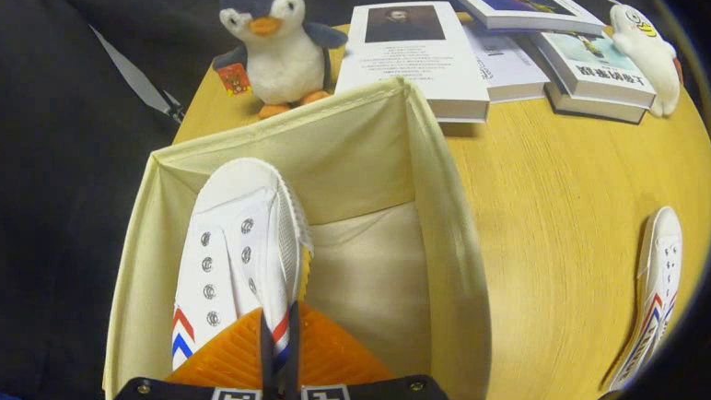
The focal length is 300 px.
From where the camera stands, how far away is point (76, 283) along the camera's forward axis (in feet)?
1.696

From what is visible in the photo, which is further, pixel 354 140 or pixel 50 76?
pixel 50 76

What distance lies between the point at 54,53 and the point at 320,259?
2.797 feet

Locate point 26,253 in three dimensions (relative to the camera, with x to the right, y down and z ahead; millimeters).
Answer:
(-758, 167, 379)

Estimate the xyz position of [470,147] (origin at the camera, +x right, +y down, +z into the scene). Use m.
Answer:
(0.134, -0.066, 0.326)

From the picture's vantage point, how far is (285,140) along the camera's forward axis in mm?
189

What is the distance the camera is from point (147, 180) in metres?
0.181

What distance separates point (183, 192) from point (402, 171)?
7.03 inches

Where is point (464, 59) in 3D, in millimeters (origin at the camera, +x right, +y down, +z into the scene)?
(140, -183, 307)

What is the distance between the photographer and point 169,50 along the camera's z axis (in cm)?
61.3

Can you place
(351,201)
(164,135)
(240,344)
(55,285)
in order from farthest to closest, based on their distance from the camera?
(164,135)
(55,285)
(351,201)
(240,344)

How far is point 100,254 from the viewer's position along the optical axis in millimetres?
600

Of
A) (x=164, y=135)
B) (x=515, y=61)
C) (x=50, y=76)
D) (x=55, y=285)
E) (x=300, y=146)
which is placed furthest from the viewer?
(x=164, y=135)

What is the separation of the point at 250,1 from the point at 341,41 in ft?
0.417

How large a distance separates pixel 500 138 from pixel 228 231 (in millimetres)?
313

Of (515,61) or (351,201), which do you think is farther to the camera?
(515,61)

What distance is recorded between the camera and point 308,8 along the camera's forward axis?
54.6cm

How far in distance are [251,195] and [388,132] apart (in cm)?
10.1

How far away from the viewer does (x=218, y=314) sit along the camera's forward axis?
12.3 cm

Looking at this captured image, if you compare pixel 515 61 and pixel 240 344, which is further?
pixel 515 61

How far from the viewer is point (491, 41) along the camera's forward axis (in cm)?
36.8

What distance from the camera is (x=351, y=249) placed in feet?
0.963

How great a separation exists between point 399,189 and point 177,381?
23.0 cm
